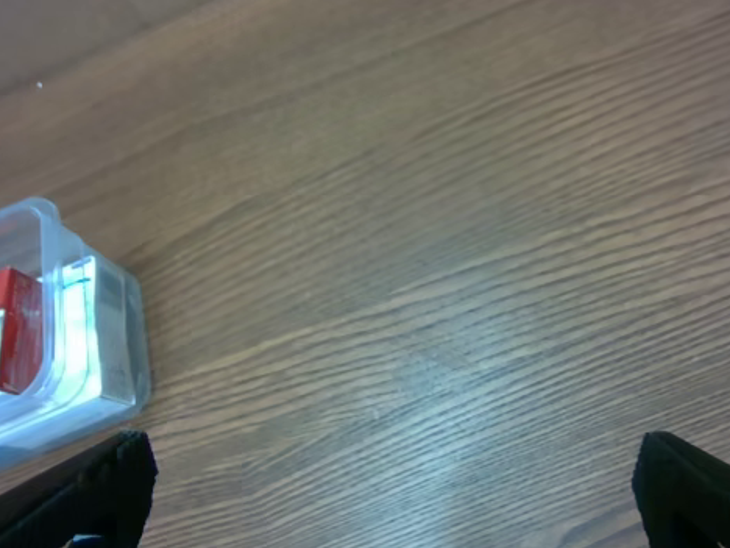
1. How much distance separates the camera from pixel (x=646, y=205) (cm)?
32.2 centimetres.
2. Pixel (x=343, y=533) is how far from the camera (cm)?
29.2 centimetres.
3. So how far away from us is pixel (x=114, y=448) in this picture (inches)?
3.4 inches.
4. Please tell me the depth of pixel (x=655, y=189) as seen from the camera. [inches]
12.8 inches.
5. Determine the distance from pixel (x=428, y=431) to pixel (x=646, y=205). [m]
0.203 metres.
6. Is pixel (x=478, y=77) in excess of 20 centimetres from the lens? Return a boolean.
True
